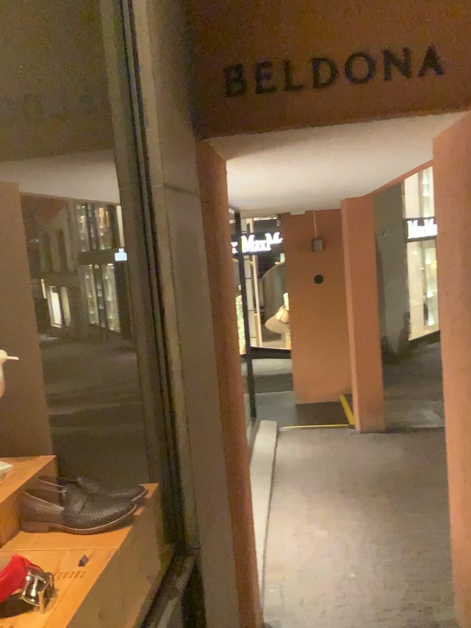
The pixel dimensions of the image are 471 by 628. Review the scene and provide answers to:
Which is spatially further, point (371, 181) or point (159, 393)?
point (371, 181)

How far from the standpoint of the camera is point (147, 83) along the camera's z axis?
166 centimetres

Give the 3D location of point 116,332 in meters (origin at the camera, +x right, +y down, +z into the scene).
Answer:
(-0.32, 0.05, 1.75)

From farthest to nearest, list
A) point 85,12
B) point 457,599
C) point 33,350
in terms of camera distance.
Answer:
point 457,599 > point 33,350 > point 85,12

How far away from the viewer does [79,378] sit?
178cm

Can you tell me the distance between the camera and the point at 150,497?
1.72 metres

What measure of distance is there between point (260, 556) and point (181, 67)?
9.17 ft

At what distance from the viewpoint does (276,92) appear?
2146mm

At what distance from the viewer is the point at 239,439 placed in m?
2.68

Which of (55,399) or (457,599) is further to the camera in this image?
(457,599)

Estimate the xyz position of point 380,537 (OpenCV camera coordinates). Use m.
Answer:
(0.89, 1.38, 4.01)

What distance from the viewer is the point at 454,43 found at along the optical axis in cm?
208

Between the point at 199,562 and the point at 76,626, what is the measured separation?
71 centimetres

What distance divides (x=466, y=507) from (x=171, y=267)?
5.01ft

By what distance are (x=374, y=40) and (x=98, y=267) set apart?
3.83 feet

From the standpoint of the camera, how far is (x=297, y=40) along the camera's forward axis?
2.12 m

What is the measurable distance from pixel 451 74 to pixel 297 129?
0.51 meters

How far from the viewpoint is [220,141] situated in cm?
224

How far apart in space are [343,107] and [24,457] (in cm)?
147

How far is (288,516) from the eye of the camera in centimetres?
448

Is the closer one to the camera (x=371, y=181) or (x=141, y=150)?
(x=141, y=150)

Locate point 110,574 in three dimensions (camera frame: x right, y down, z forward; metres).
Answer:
(-0.26, 0.55, 1.37)

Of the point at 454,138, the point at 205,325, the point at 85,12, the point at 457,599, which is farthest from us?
the point at 457,599
